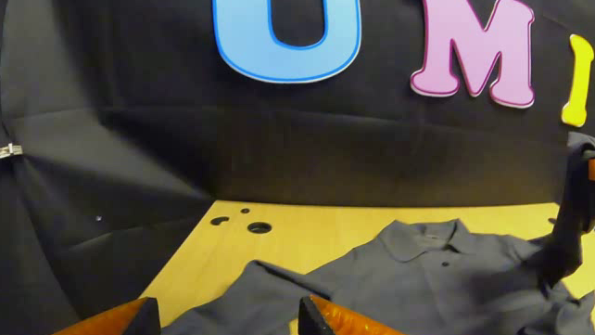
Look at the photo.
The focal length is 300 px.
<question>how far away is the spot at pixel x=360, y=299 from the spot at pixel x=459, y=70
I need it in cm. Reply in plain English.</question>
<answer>They're about 54.2 cm apart.</answer>
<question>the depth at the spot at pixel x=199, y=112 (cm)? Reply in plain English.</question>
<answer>60.5 cm, roughly.</answer>
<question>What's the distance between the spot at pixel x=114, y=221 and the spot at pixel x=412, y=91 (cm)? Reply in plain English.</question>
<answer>76.7 cm</answer>
